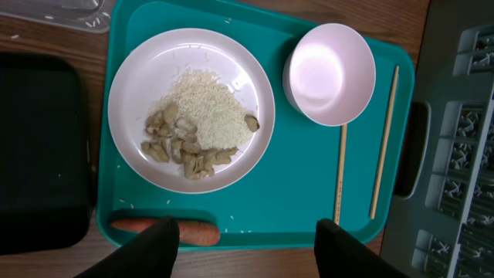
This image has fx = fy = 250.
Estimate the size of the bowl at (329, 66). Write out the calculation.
Real size ≈ 11.6 cm
Edge pixels: (305, 115), (359, 34)
Size in the image = √((359 - 305)² + (115 - 34)²) = 97 px
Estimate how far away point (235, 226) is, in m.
0.339
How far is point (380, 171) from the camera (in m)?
0.393
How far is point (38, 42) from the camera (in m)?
0.251
